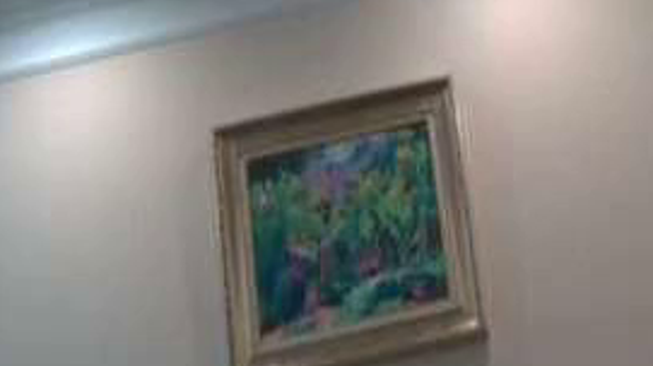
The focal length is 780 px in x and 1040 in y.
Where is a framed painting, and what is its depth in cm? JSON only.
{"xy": [350, 232], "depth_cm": 245.4}
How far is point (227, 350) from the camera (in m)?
2.400
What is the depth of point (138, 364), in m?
2.400
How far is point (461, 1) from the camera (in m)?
2.618
